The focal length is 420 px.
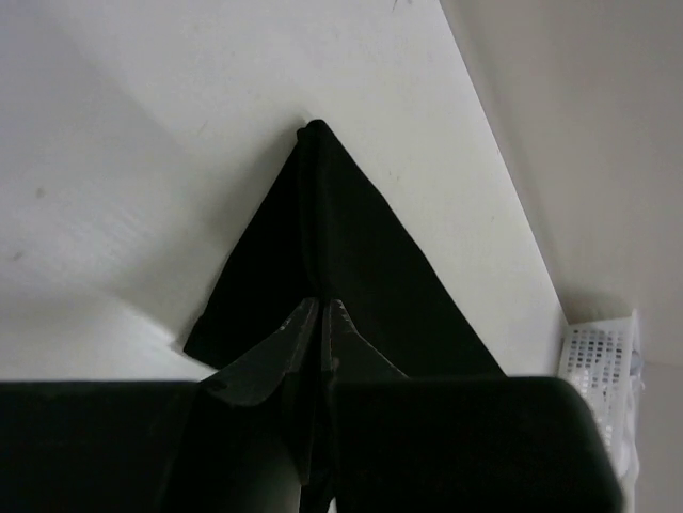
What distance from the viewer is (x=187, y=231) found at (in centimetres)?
19.8

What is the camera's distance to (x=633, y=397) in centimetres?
78.8

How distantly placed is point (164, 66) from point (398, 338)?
9.24 inches

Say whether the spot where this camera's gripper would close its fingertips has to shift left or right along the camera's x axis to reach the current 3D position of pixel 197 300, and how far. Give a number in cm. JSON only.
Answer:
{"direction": "left", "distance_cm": 6.2}

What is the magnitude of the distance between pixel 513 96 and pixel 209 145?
0.377 metres

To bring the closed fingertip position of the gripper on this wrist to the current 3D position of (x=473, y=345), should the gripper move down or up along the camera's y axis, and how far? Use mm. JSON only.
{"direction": "down", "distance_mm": 67}

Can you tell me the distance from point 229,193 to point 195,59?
6.5 centimetres

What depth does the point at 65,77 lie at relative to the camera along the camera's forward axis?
6.23 inches

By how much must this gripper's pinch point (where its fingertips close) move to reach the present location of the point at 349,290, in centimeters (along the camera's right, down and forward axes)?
(1.5, 0.2, 12.4)

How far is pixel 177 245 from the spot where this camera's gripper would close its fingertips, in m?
0.085

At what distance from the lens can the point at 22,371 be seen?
0.151 meters

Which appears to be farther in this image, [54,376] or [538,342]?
[538,342]

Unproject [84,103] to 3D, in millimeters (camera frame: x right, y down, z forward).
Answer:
(-99, -63, 163)

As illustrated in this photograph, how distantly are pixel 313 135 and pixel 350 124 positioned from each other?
44 millimetres

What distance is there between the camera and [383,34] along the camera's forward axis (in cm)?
30.9

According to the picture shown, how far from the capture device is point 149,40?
181 millimetres

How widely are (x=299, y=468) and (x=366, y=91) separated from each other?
27.5 cm

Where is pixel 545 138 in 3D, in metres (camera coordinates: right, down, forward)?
(0.246, -0.144, 0.479)

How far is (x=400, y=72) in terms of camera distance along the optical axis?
0.328 m

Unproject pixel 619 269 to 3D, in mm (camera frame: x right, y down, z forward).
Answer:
(431, 11, 620)

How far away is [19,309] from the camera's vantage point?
0.150 metres

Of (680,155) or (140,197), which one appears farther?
(680,155)

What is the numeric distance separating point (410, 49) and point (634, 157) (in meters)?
0.299

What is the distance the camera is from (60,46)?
6.17 inches

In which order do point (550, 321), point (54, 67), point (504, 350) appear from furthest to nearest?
point (550, 321)
point (504, 350)
point (54, 67)

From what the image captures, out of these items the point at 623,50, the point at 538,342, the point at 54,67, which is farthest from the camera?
the point at 538,342

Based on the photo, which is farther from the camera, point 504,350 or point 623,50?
point 504,350
